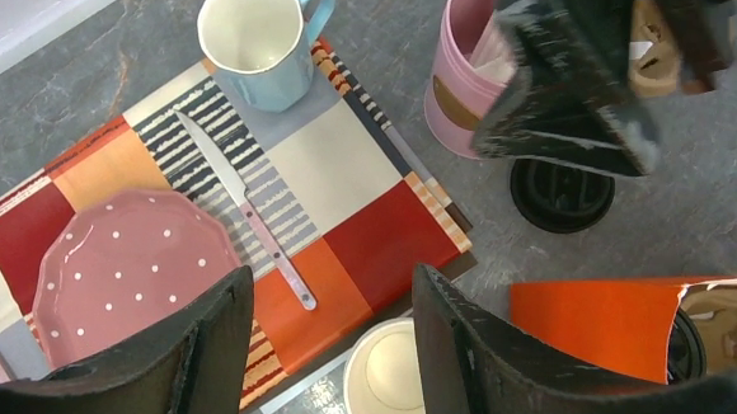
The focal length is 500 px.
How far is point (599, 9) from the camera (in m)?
0.136
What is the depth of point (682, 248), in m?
0.432
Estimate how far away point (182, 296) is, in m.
0.451
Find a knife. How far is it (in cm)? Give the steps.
Location: (226, 174)
Edge pixels: (190, 118), (314, 306)
Size in pixels = sqrt((314 - 190)**2 + (306 - 118)**2) = 225 px
True size ~ 21.9 cm
Distance from the camera = focal length * true size / size in pixels = 500 * 21.9 / 225 = 48.7 cm
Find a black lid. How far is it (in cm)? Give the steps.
Location: (561, 198)
Edge pixels: (511, 188), (606, 210)
Size in pixels = sqrt((606 - 511)**2 + (210 - 188)**2) = 98 px
True size ~ 8.2 cm
Distance from the camera = focal length * true size / size in pixels = 500 * 8.2 / 98 = 41.8 cm
